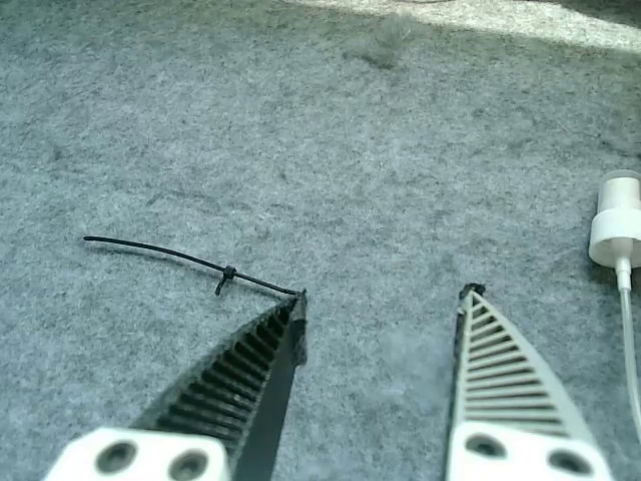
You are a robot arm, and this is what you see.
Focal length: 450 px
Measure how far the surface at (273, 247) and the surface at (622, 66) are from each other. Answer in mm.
220

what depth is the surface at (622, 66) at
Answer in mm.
253

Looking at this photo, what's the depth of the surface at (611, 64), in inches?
10.0

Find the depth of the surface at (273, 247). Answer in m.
0.213

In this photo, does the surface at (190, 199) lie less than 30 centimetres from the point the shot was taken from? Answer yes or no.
Yes

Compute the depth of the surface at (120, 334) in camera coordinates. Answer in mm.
198

